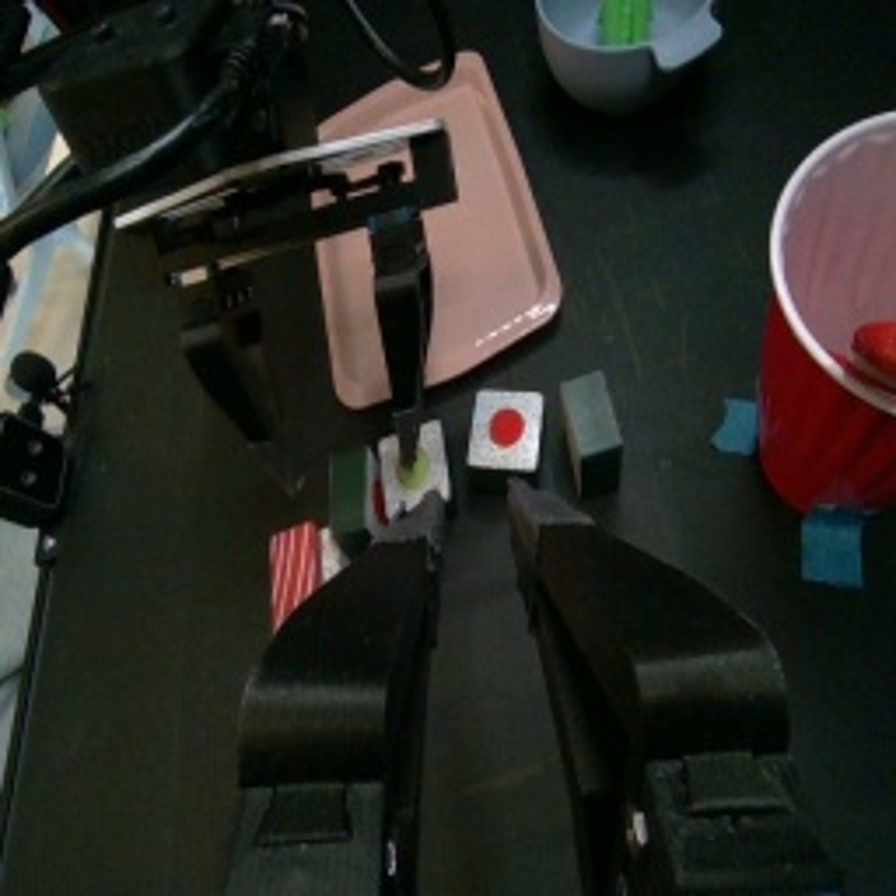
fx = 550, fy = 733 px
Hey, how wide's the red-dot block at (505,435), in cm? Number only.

3.8

